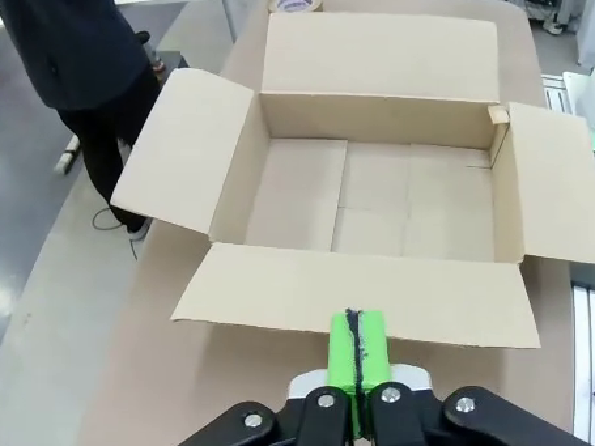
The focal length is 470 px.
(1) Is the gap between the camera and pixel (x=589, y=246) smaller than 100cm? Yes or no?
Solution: yes
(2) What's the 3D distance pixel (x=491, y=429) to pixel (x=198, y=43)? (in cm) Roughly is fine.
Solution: approximately 259cm
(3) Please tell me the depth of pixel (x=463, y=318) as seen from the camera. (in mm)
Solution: approximately 407mm
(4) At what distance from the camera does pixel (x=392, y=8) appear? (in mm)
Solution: approximately 910mm
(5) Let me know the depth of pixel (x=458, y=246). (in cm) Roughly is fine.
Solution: approximately 60cm
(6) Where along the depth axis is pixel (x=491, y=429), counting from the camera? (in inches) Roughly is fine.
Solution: approximately 4in
